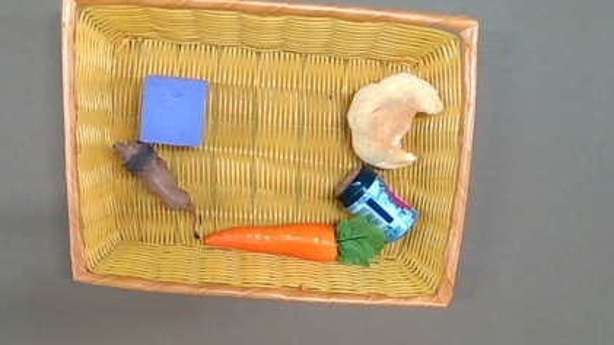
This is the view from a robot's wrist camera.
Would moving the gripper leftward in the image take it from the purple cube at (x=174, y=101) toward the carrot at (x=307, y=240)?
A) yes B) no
B)

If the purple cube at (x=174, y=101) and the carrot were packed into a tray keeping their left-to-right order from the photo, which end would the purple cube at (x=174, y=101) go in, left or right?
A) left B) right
A)

